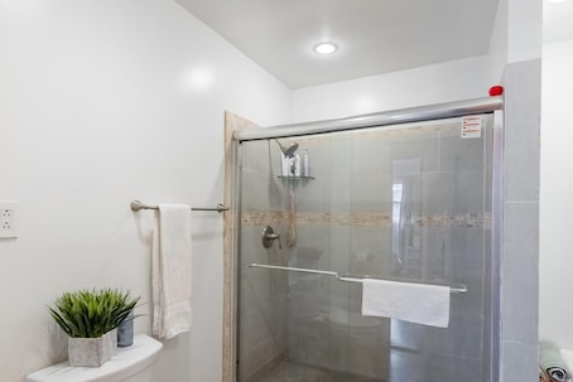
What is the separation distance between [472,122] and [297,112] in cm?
163

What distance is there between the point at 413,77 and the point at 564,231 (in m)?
1.40

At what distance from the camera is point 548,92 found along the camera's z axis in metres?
2.25

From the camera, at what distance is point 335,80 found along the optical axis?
115 inches

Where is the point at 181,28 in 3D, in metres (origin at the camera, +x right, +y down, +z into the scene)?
(-0.54, -0.83, 1.93)

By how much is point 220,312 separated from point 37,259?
1.10 m

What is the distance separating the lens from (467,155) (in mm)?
1887

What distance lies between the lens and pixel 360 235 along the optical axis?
2229mm

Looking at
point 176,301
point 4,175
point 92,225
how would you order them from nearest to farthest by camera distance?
point 4,175 → point 92,225 → point 176,301

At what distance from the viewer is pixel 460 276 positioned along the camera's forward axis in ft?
6.31

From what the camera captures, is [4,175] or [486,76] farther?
[486,76]

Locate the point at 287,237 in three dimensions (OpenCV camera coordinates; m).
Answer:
(0.01, 0.32, 2.43)

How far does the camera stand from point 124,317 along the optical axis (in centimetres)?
135

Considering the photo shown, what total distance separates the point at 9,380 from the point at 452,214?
207cm

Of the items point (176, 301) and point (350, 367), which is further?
point (350, 367)

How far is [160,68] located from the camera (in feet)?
5.87

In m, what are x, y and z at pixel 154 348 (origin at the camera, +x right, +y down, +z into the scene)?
(-0.52, 0.63, 1.40)

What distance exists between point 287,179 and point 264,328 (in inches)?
39.7

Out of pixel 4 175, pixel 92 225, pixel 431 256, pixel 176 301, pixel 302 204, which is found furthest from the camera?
pixel 302 204

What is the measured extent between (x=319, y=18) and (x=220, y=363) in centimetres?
205

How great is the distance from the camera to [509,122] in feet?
5.06

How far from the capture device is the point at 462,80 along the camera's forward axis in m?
2.50
